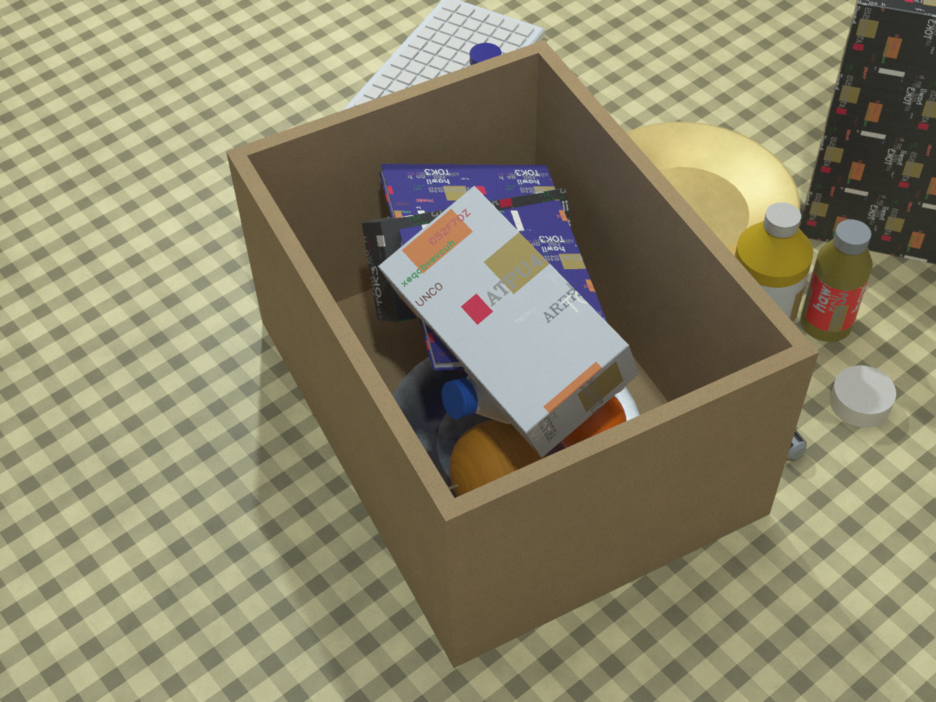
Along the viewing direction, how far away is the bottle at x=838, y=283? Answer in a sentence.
The camera sees the bottle at x=838, y=283 at a depth of 46.7in.
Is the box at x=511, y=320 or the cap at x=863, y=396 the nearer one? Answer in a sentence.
For the box at x=511, y=320 versus the cap at x=863, y=396, closer to the camera is the box.
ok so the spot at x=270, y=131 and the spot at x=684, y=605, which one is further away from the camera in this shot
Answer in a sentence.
Seen from the camera, of the spot at x=270, y=131 and the spot at x=684, y=605 the further one is the spot at x=270, y=131.
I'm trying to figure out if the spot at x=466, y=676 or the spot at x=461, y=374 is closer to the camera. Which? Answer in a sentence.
Depth-wise, of the spot at x=466, y=676 and the spot at x=461, y=374, the nearer is the spot at x=466, y=676.
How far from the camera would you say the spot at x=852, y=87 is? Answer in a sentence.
The spot at x=852, y=87 has a depth from the camera of 46.4in.
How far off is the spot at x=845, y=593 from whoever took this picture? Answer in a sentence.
The photo places the spot at x=845, y=593 at a depth of 42.8in.
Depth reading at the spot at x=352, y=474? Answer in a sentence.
The camera is separated from the spot at x=352, y=474 by 44.8in.
